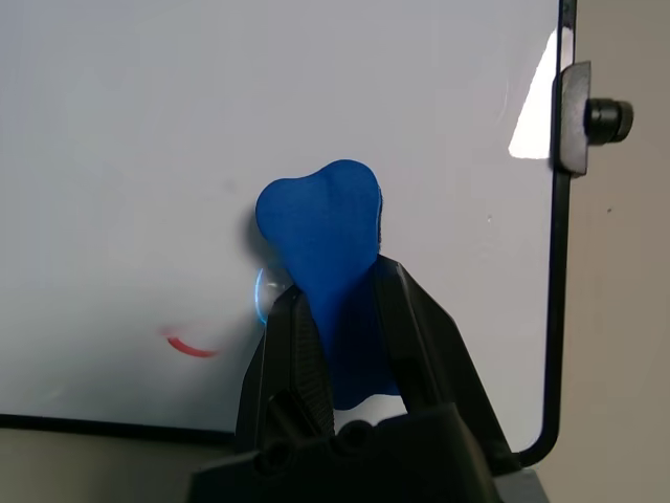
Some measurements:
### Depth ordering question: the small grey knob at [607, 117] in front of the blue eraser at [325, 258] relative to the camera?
no

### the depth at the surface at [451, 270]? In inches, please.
6.4 inches

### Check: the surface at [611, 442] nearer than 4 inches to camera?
no

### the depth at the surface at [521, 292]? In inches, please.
6.4 inches

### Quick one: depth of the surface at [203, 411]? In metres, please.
0.165 metres

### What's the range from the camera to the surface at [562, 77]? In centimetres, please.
16.0 centimetres

